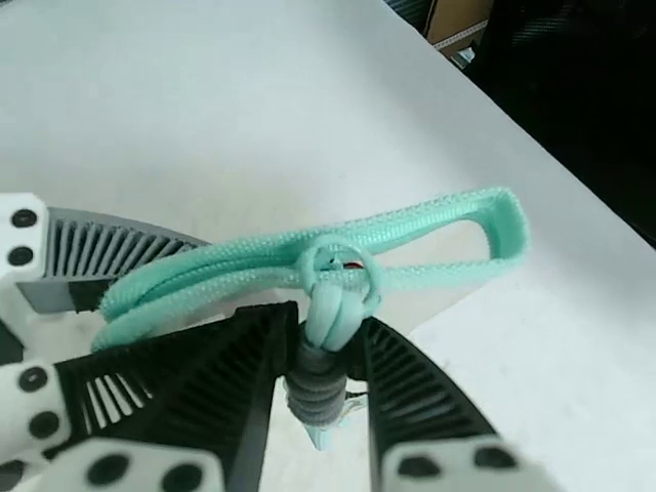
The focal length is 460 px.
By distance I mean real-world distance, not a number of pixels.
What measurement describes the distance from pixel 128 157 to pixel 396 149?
227 mm

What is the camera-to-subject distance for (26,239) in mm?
118

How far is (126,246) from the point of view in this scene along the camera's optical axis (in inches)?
5.37

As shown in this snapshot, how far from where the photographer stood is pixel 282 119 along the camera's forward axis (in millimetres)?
411

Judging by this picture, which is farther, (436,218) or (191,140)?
(191,140)

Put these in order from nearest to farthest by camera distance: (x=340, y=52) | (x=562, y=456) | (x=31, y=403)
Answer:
1. (x=31, y=403)
2. (x=562, y=456)
3. (x=340, y=52)

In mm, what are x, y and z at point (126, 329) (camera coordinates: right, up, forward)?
(-58, -23, 128)

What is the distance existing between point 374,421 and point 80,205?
31.8 centimetres

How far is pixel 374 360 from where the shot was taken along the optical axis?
0.364 feet

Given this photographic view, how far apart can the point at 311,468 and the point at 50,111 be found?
33.1 centimetres

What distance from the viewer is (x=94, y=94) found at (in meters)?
0.38

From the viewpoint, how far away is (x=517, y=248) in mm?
145

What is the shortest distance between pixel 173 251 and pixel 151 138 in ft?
0.86

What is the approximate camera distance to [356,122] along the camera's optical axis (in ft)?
1.41

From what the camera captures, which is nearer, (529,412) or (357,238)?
(357,238)

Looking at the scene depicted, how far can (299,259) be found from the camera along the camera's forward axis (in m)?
0.13

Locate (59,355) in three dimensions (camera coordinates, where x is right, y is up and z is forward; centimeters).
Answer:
(-17.3, -6.8, 28.9)

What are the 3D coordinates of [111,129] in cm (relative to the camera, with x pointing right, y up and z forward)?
(-17.9, 9.3, 36.8)

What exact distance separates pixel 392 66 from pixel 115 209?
29.6 centimetres

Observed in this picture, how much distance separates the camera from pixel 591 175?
521mm

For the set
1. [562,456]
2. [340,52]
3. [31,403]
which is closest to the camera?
[31,403]

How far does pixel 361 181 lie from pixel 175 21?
0.764ft

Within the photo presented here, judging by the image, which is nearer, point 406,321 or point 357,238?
point 357,238
